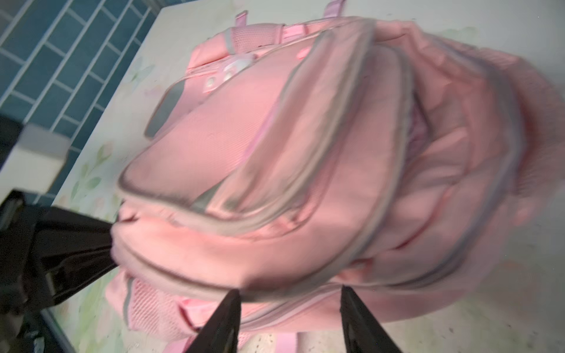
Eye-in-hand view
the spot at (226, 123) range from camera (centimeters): 16.6
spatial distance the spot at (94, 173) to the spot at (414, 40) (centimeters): 62.2
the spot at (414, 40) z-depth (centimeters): 17.9
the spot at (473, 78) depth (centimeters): 15.6
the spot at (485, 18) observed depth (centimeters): 23.7
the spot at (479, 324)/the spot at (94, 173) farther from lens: spot at (94, 173)
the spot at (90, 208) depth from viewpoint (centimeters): 41.3
